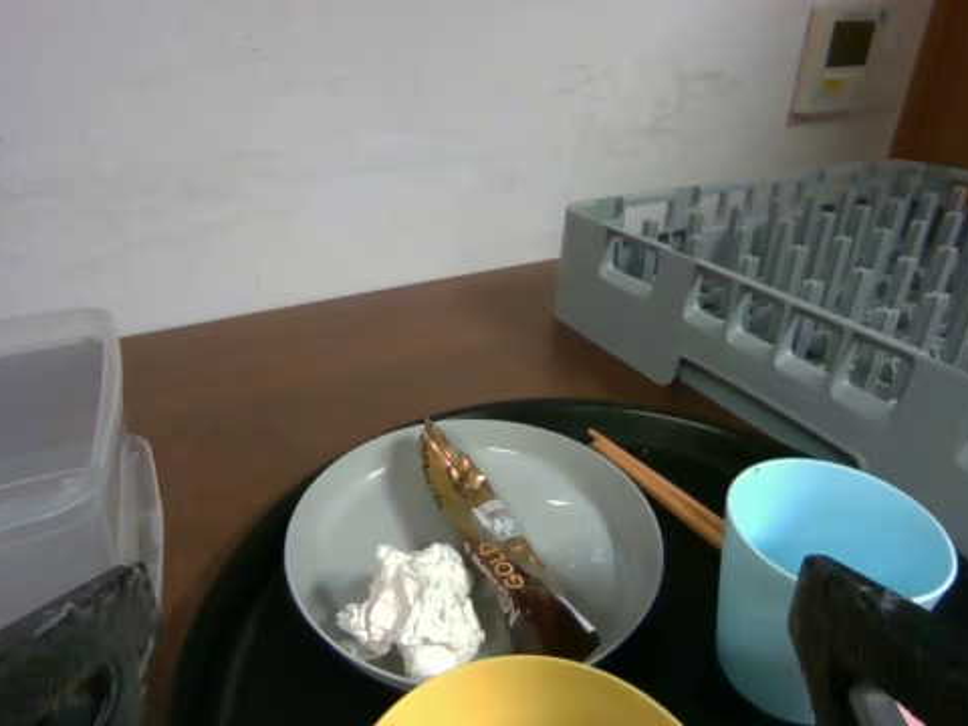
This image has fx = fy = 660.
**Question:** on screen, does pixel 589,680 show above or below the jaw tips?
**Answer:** Below.

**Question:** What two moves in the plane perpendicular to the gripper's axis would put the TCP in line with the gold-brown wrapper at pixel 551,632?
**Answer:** 3 centimetres to the right, 14 centimetres down.

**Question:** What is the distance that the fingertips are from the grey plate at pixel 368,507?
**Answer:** Approx. 28 centimetres.

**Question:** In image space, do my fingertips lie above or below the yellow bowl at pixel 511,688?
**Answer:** Above.

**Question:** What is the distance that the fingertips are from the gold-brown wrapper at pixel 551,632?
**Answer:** Approx. 19 centimetres.

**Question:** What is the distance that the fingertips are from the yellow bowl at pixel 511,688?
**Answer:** Approx. 16 centimetres.

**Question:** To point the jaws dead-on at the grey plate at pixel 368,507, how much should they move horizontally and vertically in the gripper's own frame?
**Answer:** 6 centimetres to the left, 16 centimetres down.

